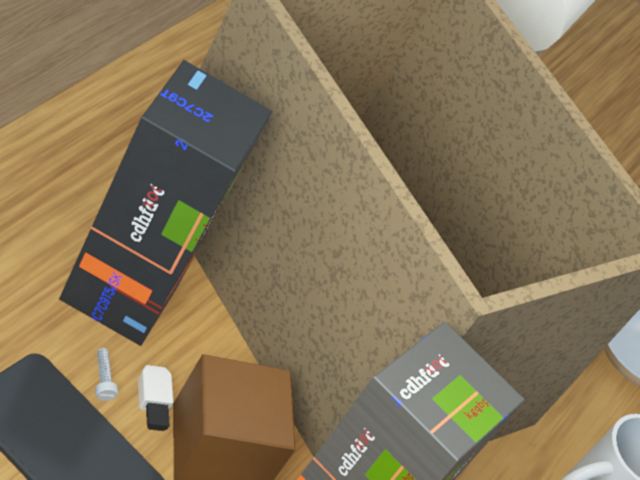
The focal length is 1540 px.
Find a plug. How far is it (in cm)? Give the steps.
Pixel: (155, 396)
Endpoints: (139, 398), (172, 398)
Apparent span = 172 − 139 = 33 px
True span ≈ 2.3 cm
Distance = focal length × true span / apparent span = 1540 × 2.3 / 33 = 107.3 cm
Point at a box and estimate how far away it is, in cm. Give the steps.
Pixel: (163, 200)
Endpoints: (114, 177), (209, 228)
Apparent span = √((209 − 114)² + (228 − 177)²) = 108 px
True span ≈ 7.1 cm
Distance = focal length × true span / apparent span = 1540 × 7.1 / 108 = 101.2 cm
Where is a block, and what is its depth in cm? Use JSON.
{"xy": [233, 421], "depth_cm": 100.9}
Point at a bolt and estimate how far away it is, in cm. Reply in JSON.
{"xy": [106, 383], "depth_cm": 104.9}
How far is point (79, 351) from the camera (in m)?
1.076
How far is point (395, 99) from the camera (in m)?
1.247
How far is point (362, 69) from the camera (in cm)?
122.2
